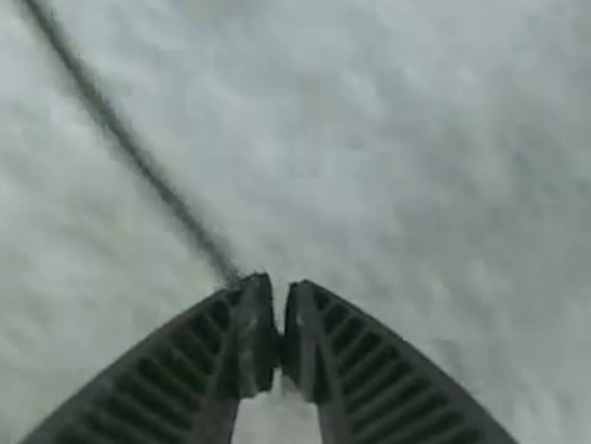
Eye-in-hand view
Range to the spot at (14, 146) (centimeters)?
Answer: Along the camera's viewing axis, the spot at (14, 146) is 19.2 cm out.
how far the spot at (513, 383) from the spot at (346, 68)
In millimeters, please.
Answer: The straight-line distance between the spot at (513, 383) and the spot at (346, 68) is 113 mm.
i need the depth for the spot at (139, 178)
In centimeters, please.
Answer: In camera coordinates, the spot at (139, 178) has a depth of 19.9 cm.
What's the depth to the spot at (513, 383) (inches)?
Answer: The spot at (513, 383) appears at a camera distance of 9.4 in.
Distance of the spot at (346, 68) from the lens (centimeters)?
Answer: Measured from the camera, the spot at (346, 68) is 19.8 cm away.
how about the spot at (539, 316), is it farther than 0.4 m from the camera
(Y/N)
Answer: N
